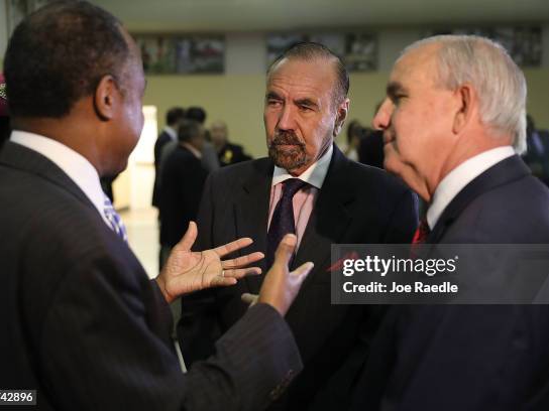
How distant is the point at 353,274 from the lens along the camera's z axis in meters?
1.94

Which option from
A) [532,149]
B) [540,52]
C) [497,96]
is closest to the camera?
[497,96]

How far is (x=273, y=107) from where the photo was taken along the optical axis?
2.15 m

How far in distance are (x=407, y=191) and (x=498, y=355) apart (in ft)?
3.27

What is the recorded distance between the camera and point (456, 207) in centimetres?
132

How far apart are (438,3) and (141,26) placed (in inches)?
213

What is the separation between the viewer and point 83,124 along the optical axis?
123 centimetres

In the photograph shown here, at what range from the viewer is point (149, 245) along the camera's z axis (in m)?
9.74

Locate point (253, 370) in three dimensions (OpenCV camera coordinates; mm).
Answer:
(-40, 318, 1286)

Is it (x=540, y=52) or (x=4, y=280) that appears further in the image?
(x=540, y=52)

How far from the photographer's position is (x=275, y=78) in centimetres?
214

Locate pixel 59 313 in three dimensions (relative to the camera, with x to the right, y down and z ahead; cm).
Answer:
(-35, 17, 108)

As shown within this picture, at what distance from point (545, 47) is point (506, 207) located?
41.4 ft

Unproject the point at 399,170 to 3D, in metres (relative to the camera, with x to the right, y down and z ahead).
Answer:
(0.28, -0.08, 1.49)

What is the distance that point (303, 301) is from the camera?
76.8 inches

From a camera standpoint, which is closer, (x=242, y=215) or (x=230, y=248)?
(x=230, y=248)

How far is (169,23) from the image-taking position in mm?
12214

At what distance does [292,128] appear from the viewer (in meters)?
2.09

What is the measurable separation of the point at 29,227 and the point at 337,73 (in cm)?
131

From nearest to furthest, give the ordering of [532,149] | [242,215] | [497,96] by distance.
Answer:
1. [497,96]
2. [242,215]
3. [532,149]

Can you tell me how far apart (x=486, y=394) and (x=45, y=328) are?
77 cm

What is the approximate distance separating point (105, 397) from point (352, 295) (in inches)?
38.1
